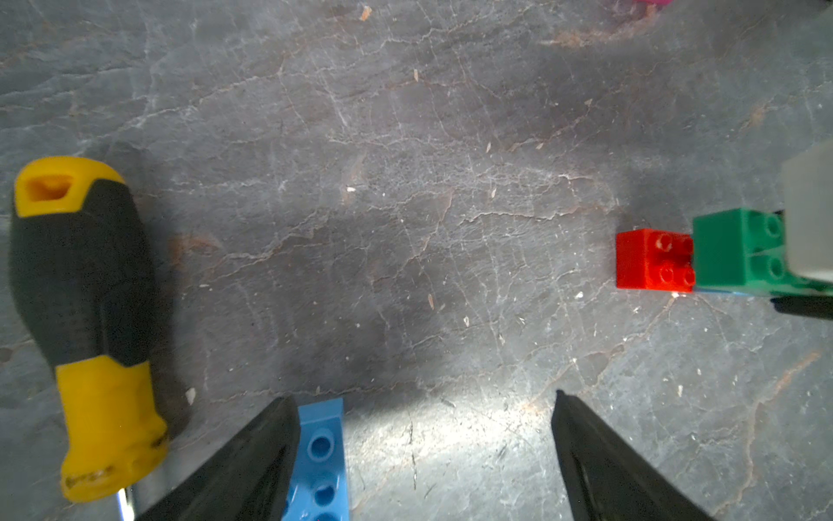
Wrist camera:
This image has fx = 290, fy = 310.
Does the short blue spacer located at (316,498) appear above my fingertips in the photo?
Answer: No.
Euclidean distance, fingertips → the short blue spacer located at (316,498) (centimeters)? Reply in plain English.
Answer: It measures 5.9 cm.
